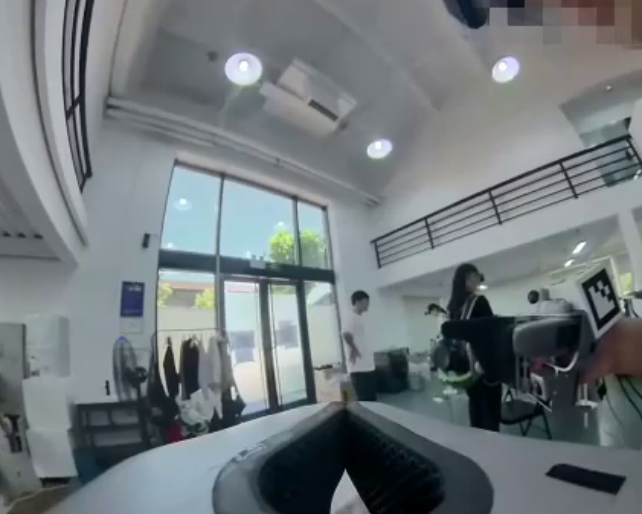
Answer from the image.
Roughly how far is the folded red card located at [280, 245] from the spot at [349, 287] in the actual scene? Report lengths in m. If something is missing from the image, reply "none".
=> none
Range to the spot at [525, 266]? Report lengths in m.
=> It's roughly 4.85 metres from the lens.
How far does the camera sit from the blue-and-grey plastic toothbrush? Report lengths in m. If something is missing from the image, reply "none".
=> none
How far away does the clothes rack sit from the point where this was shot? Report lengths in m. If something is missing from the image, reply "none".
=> 2.39 metres, roughly.
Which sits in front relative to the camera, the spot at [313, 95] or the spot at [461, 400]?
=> Closer: the spot at [461, 400]
